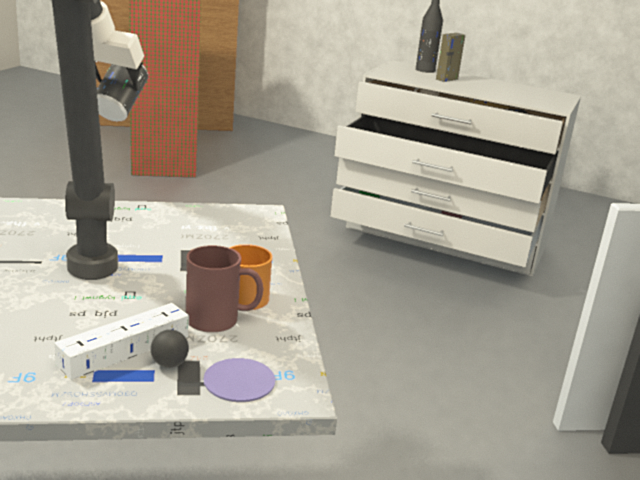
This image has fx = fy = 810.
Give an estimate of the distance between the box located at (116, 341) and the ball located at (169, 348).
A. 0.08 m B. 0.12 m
A.
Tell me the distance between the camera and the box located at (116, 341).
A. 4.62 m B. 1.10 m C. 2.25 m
B.
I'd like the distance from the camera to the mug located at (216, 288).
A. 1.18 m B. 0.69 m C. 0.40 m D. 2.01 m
A.
